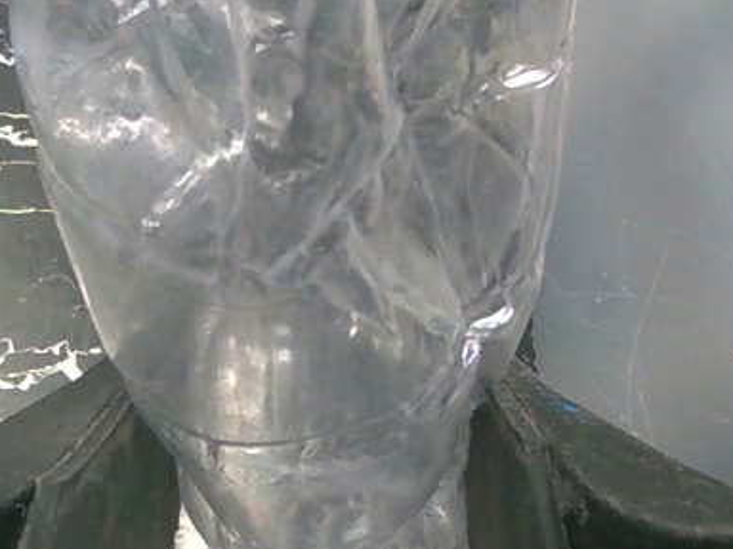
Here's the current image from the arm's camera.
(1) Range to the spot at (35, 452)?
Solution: approximately 3 in
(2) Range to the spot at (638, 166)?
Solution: approximately 24 in
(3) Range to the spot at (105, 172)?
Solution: approximately 3 in
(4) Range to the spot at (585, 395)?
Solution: approximately 20 in
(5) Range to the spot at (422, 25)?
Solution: approximately 3 in
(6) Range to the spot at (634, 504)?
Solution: approximately 3 in
